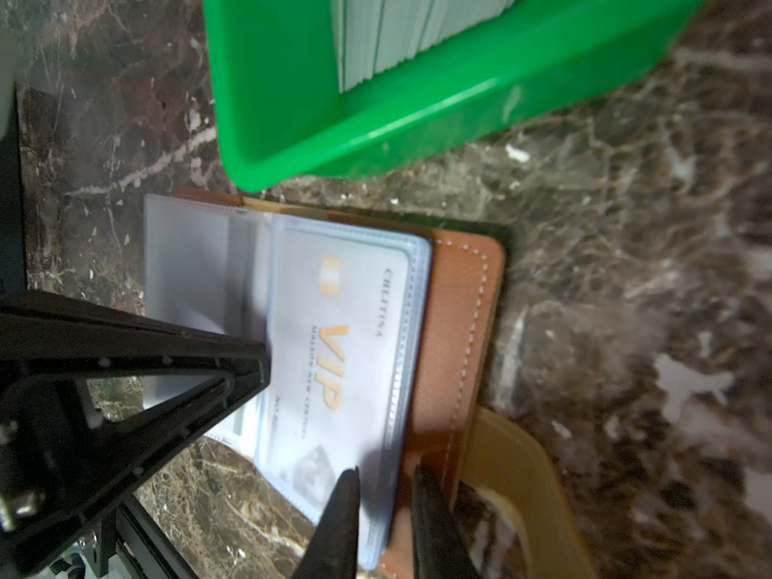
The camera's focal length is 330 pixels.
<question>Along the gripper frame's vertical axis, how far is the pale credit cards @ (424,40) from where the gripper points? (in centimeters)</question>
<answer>Move 10.6cm up.</answer>
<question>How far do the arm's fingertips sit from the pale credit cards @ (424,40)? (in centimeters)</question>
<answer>I'd put it at 11.4cm.</answer>
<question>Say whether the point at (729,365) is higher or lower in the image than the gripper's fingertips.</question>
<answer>The point at (729,365) is higher in the image.</answer>
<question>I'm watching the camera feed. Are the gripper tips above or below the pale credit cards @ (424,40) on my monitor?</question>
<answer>The gripper tips appear below the pale credit cards @ (424,40) in the picture.</answer>
